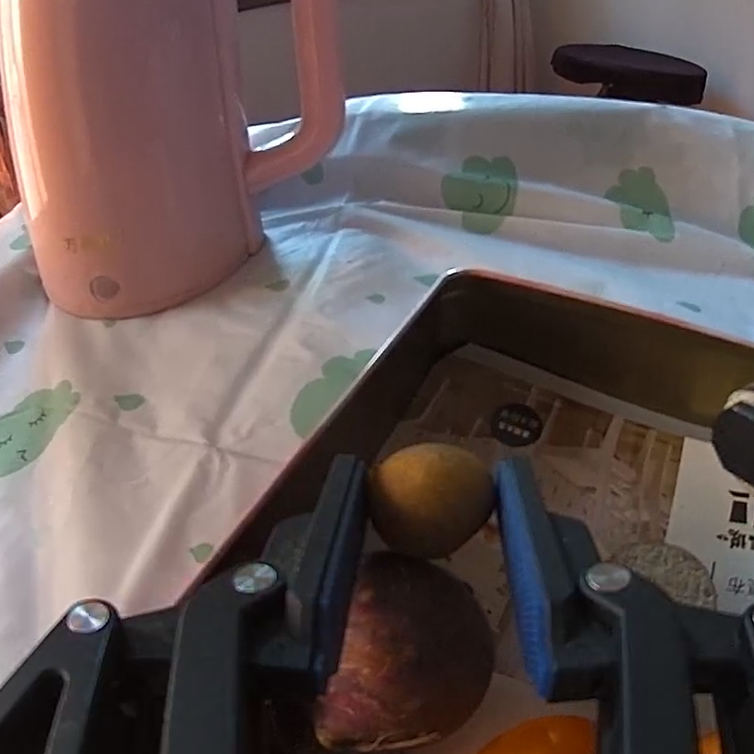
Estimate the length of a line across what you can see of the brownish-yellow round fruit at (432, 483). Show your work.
Actual span ≈ 2.4 cm
Edges: (432, 441), (432, 560)
Span in the image = 560 − 441 = 119 px
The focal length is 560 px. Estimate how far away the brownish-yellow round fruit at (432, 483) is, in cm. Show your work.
Distance from the camera = focal length × actual span / span in the image = 560 × 2.4 / 119 = 11.3 cm
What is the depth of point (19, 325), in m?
0.248
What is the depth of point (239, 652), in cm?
6.1
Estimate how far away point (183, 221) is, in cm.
25.2
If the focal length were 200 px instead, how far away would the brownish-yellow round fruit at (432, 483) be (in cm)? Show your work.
Distance from the camera = focal length × actual span / span in the image = 200 × 2.4 / 119 = 4.0 cm
